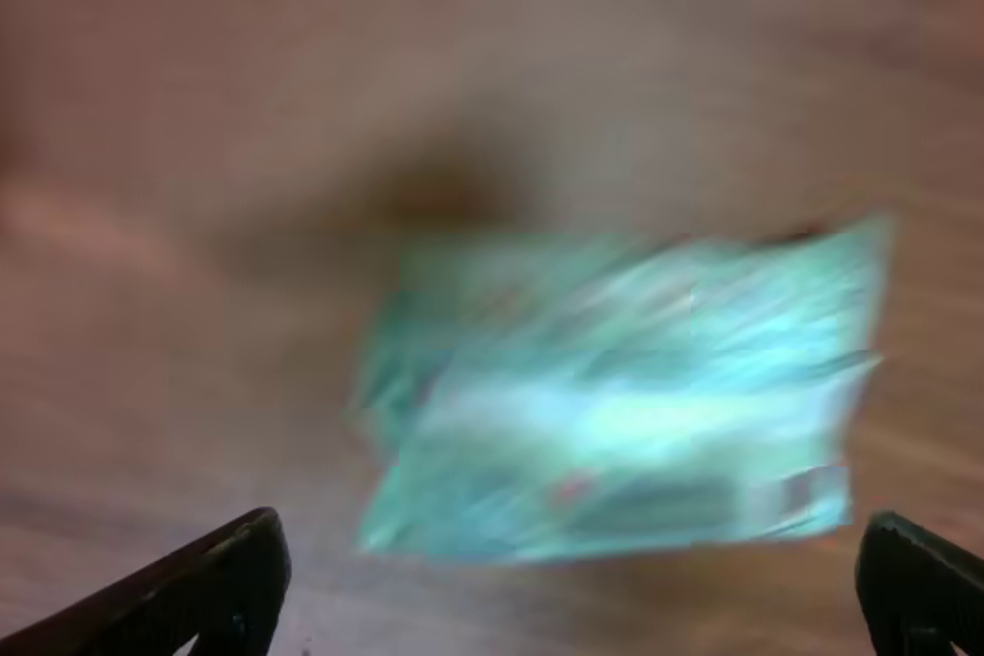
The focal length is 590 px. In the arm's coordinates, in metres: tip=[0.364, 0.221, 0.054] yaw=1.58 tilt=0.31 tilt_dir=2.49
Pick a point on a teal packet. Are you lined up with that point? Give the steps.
Teal packet: pixel (613, 383)
Spot straight below the gripper: (523, 418)
Gap right in the image ≈ 0.024 m
Gap up in the image ≈ 0.008 m
Image right, in the arm's axes = (cos(yaw), sin(yaw)) = (cos(1.58), sin(1.58)) = (-0.009, 1.000)
Image up, in the arm's axes = (-sin(yaw), cos(yaw)) = (-1.000, -0.009)
Move = gap right * image right + gap up * image up = 0.024 * (-0.009, 1.000) + 0.008 * (-1.000, -0.009) = (-0.008, 0.024) m
New position = tip + move = (0.364, 0.221) + (-0.008, 0.024) = (0.356, 0.245) m
Length of the move = sqrt((-0.008)^2 + 0.024^2) = 0.025 m
Lined up (within 0.02 m)? 0.025 >= 0.02, so no
